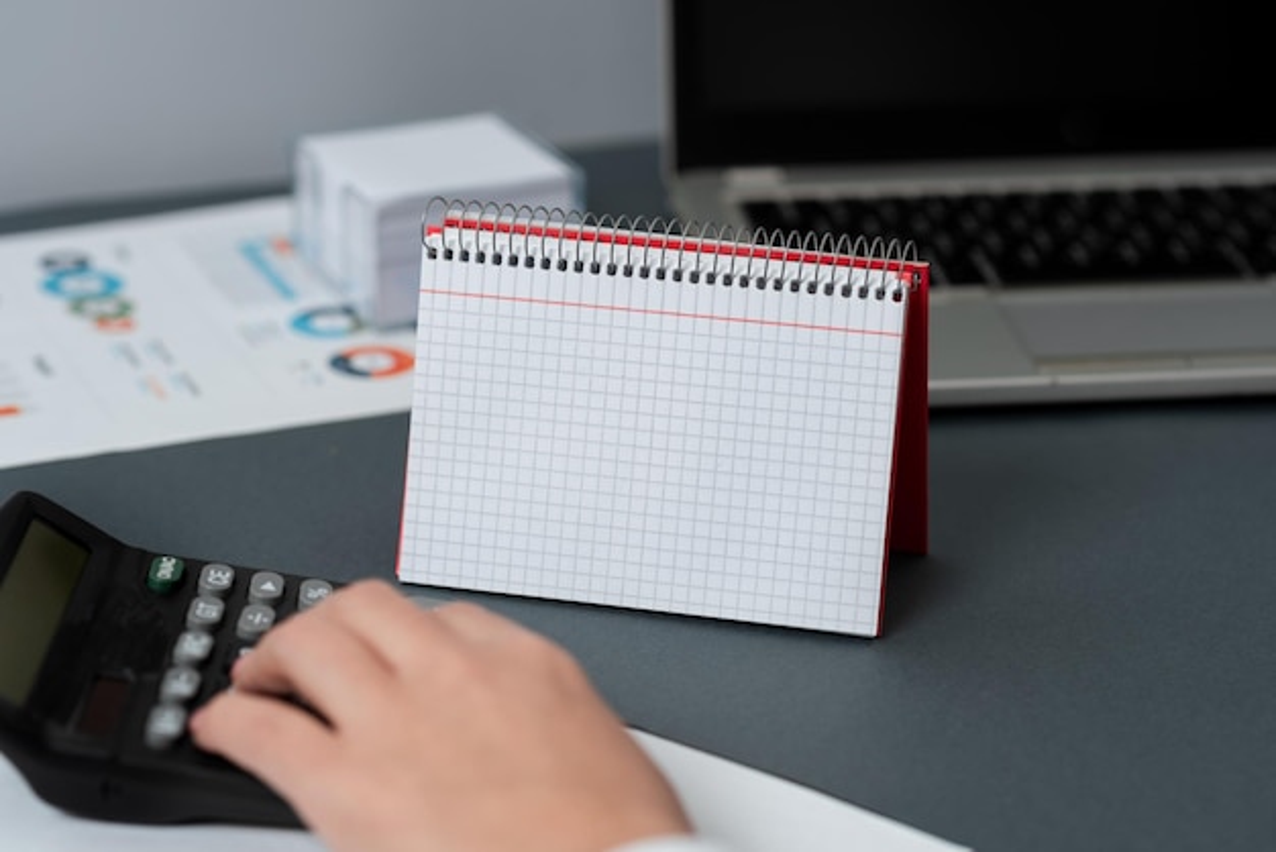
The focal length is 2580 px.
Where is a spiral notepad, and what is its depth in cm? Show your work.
Pixel: (667, 416)
Edges: (414, 388), (924, 449)
Size in the image = √((924 - 414)² + (449 - 388)²) = 514 px
Physical size ≈ 15.1 cm
Depth = focal length · physical size / size in the image = 2580 · 15.1 / 514 = 75.8 cm
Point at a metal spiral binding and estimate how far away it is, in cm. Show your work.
Pixel: (671, 245)
Edges: (422, 225), (908, 270)
Size in the image = √((908 - 422)² + (270 - 225)²) = 488 px
Physical size ≈ 14.3 cm
Depth = focal length · physical size / size in the image = 2580 · 14.3 / 488 = 75.6 cm
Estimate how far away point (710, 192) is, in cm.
102.5
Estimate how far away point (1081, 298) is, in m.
0.943
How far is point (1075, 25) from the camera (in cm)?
102.8
